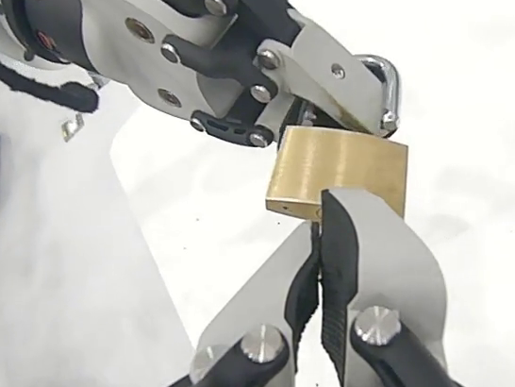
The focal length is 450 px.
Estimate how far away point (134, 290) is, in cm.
145.5
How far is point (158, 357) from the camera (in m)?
1.334
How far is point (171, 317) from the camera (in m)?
1.352
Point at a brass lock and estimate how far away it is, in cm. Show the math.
Location: (317, 159)
Edge pixels: (274, 169), (406, 183)
Apparent size = √((406 − 274)² + (183 − 169)²) = 133 px
Real size ≈ 4.6 cm
Depth = focal length × real size ÷ apparent size = 450 × 4.6 ÷ 133 = 15.6 cm
